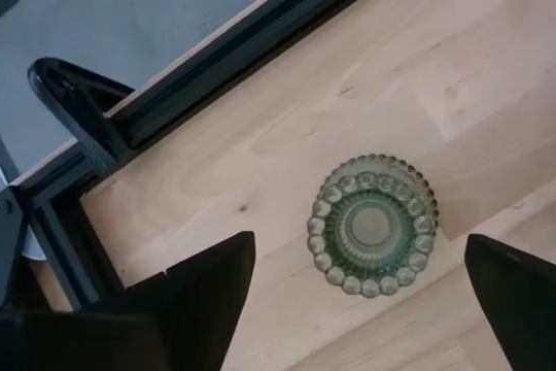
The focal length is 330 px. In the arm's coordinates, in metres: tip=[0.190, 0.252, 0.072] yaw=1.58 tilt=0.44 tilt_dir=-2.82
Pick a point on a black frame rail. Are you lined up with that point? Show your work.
Black frame rail: pixel (76, 93)
Where the gripper would land: (367, 231)
Error right in the picture: about -0.169 m
Error up in the picture: about 0.082 m
Picture right, in the arm's axes = (cos(yaw), sin(yaw)) = (cos(1.58), sin(1.58)) = (-0.009, 1.000)
Picture up, in the arm's axes = (-sin(yaw), cos(yaw)) = (-1.000, -0.009)
Move = error right * picture right + error up * picture up = -0.169 * (-0.009, 1.000) + 0.082 * (-1.000, -0.009) = (-0.080, -0.170) m
Goal = tip + move = (0.190, 0.252) + (-0.080, -0.170) = (0.110, 0.082) m
Distance to move = sqrt((-0.080)^2 + (-0.170)^2) = 0.188 m
Lined up (within 0.02 m)? 0.188 >= 0.02, so no
